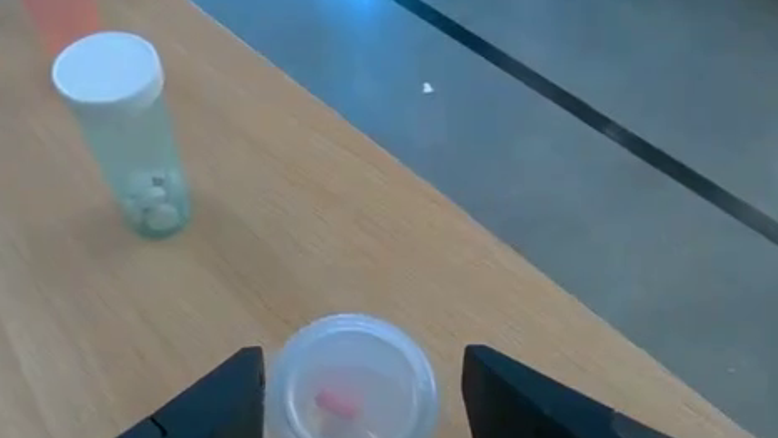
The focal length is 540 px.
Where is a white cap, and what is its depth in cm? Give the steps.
Position in the image: (107, 66)
Opposite edges: (52, 71), (162, 71)
Size in the image = 162 - 52 = 110 px
Physical size ~ 2.6 cm
Depth = focal length * physical size / size in the image = 540 * 2.6 / 110 = 12.8 cm
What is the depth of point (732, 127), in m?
1.556
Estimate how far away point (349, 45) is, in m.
1.687
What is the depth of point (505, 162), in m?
1.449
